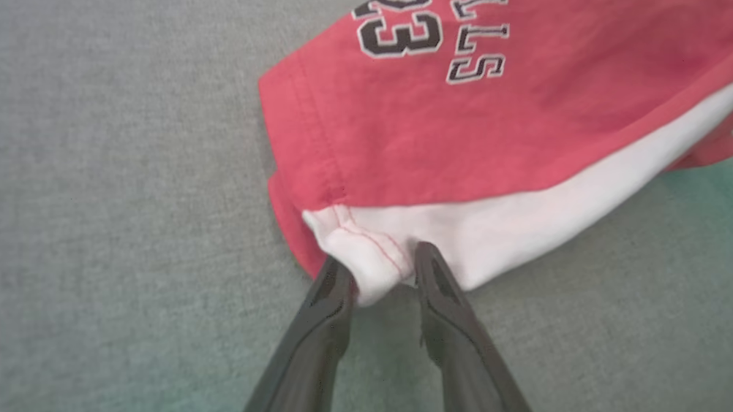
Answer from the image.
3D dist pixel (x=525, y=272) to pixel (x=340, y=110) (cm):
8.9
which nearer pixel (x=340, y=110) or pixel (x=4, y=319):
pixel (x=4, y=319)
pixel (x=435, y=336) camera range (cm):
7.7
pixel (x=525, y=272) to pixel (x=146, y=260) depth separation (cm):
2.8
